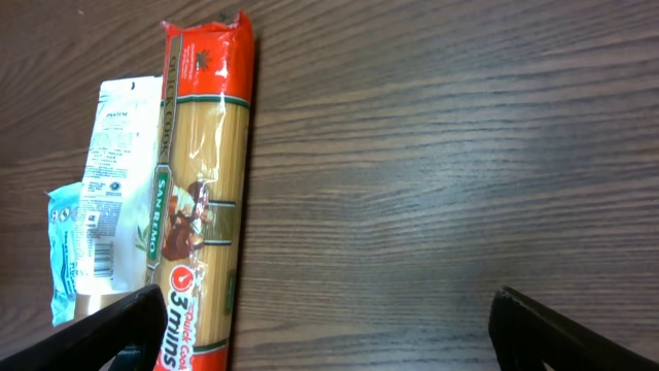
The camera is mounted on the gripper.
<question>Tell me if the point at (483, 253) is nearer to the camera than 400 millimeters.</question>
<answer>Yes</answer>
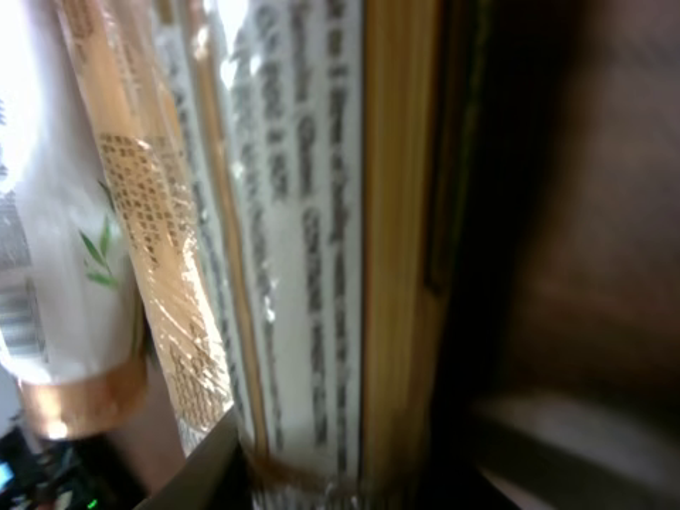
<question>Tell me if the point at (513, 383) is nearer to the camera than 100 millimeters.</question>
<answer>Yes</answer>
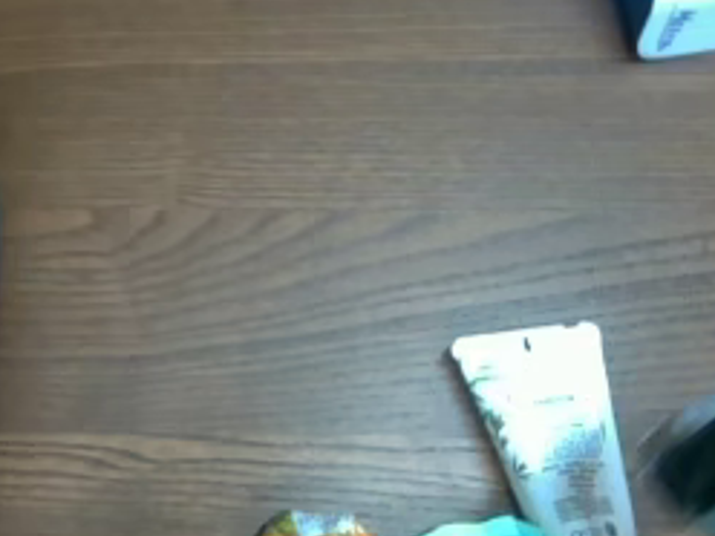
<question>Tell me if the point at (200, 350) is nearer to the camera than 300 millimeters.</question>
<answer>No</answer>
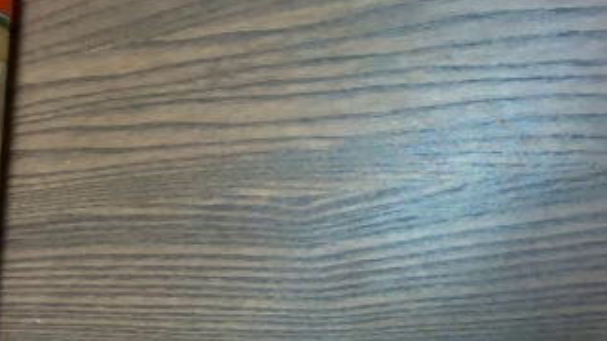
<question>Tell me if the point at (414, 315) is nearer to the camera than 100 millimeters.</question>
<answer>No</answer>
